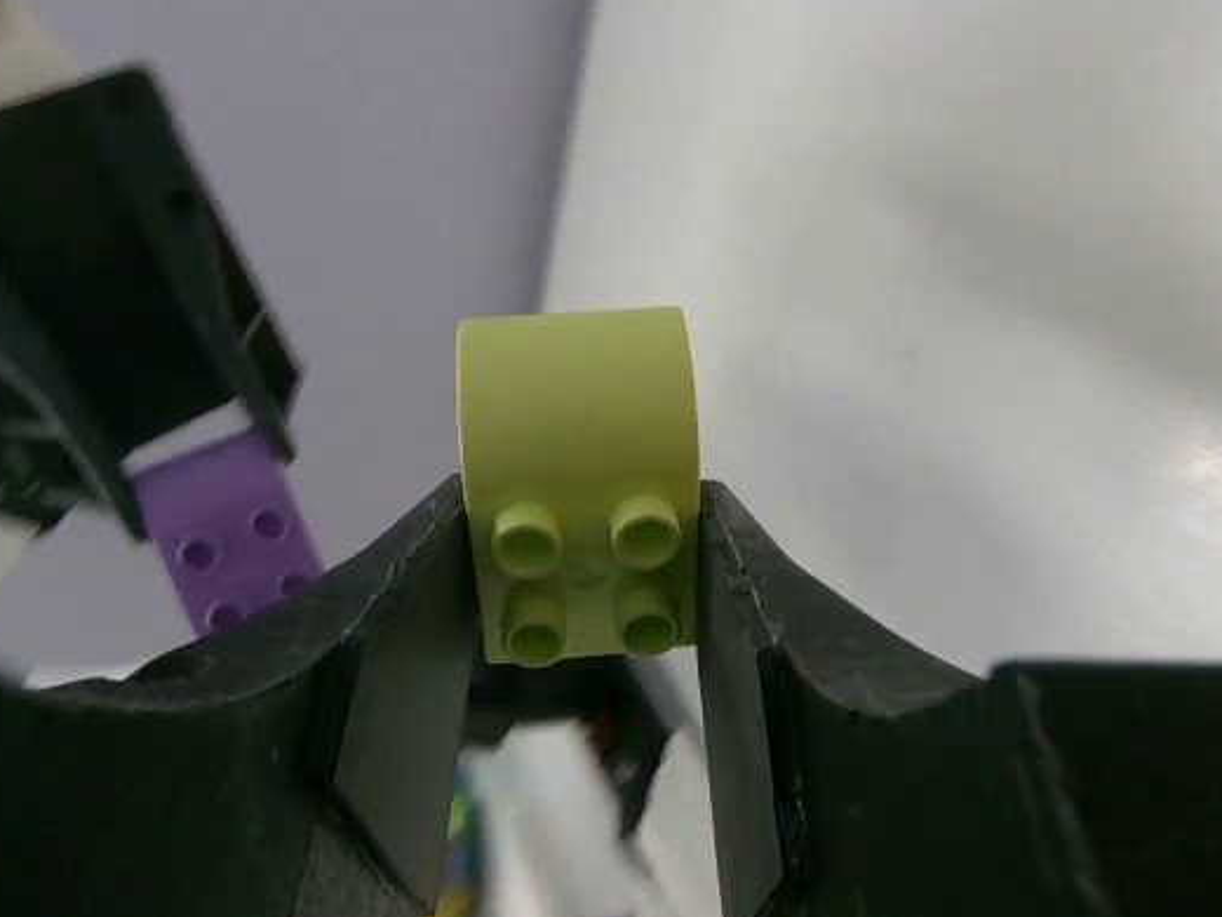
Which way do you tap the purple brick seen at (224, 523), right or left in this view, to close the gap between it and the yellow-green brick seen at (574, 400)? Answer in JSON.
Answer:
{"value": "right"}
For someone behind the camera facing the same way, is the purple brick seen at (224, 523) on their right-hand side? Answer in JSON.
Answer:
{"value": "no"}
Comparing closeness to the camera, which of these claims is a mistake: the yellow-green brick seen at (574, 400) is nearer or the purple brick seen at (224, 523) is nearer? Answer in JSON.
Answer:
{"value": "the purple brick is nearer"}
